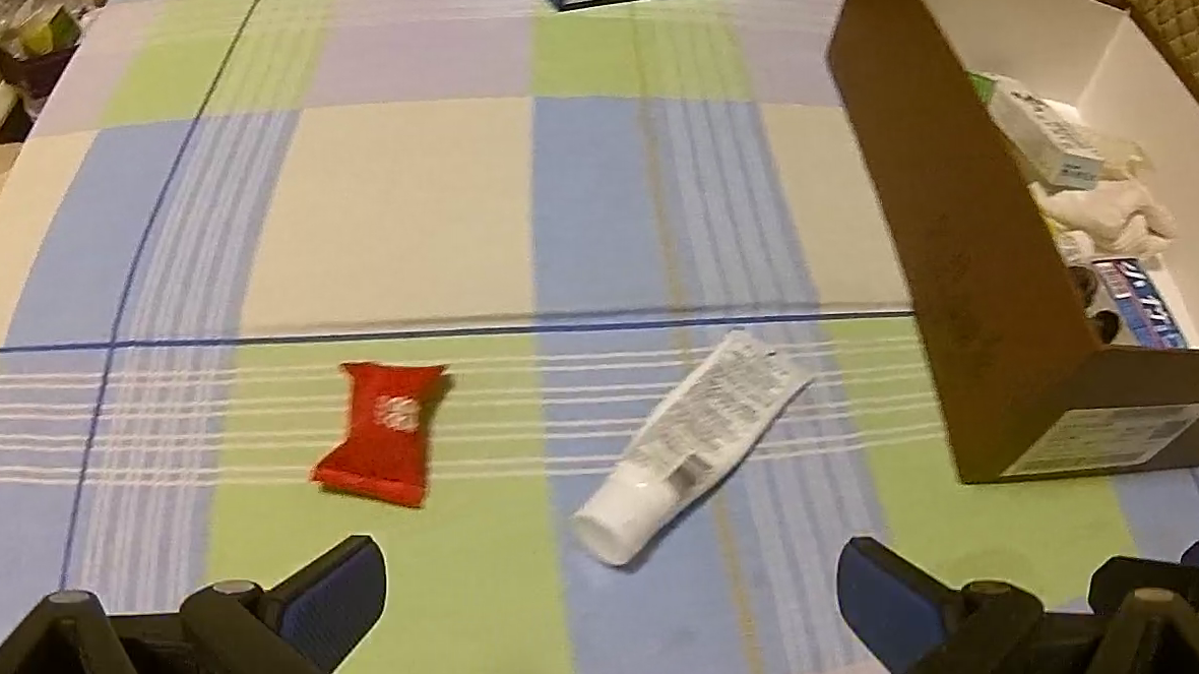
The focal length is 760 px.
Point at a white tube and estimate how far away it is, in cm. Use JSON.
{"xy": [694, 449], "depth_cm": 31.8}
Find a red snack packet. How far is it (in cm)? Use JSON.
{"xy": [380, 433], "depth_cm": 30.0}
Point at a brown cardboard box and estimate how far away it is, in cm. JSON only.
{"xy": [936, 246], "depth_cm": 36.6}
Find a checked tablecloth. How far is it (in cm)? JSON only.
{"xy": [407, 204], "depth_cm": 39.4}
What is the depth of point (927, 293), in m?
0.38
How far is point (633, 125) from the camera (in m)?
0.45
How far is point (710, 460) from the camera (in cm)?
31.8
